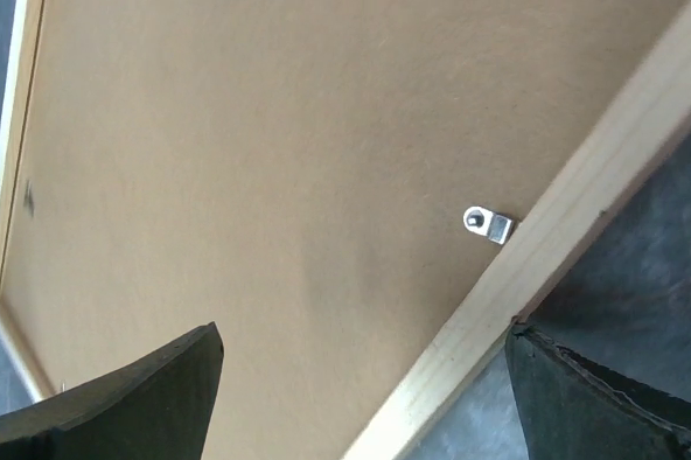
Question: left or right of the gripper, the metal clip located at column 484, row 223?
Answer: Right.

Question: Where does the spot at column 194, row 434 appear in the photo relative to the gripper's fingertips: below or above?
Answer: Below.

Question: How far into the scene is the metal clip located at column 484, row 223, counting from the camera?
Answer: About 6.2 in.

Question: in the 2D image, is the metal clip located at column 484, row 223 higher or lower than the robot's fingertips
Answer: Higher.

